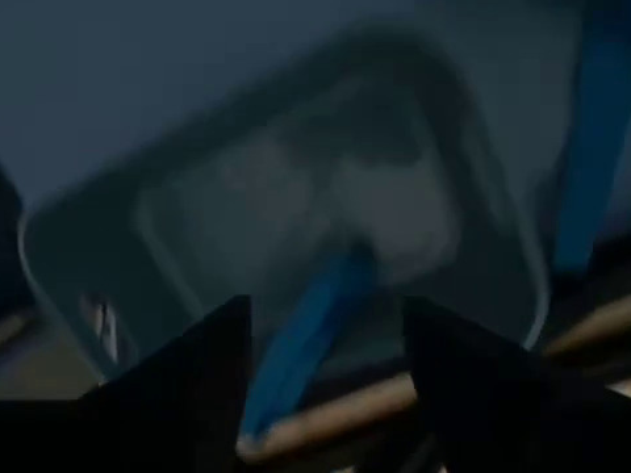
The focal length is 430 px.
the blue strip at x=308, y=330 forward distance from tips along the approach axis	9 centimetres.
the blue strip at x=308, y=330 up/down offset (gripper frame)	Down 6 centimetres.
